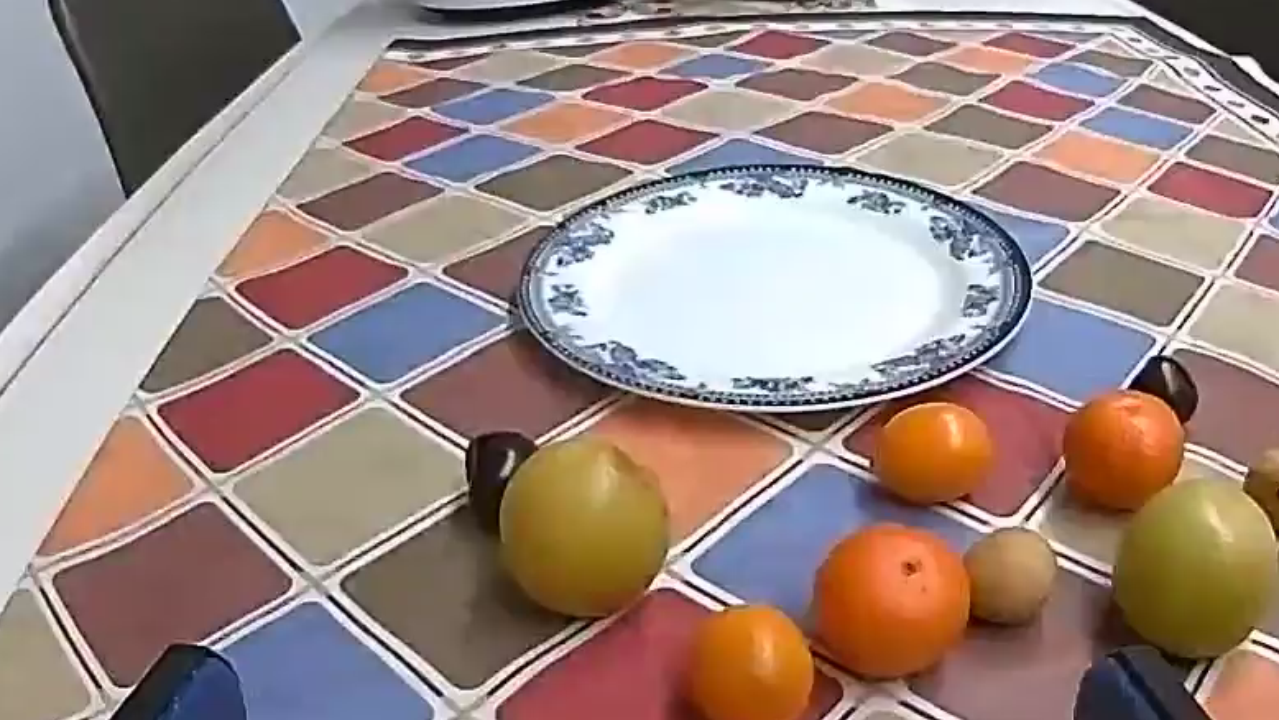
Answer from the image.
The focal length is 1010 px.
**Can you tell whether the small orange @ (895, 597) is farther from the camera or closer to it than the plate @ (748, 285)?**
Closer

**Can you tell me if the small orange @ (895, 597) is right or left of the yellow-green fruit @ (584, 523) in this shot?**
Right

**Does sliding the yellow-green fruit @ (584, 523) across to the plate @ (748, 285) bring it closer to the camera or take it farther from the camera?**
Farther

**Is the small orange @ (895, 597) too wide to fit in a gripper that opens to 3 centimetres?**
Yes

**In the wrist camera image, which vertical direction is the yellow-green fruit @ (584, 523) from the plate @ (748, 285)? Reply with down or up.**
Down

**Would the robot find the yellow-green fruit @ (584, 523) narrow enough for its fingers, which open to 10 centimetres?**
Yes

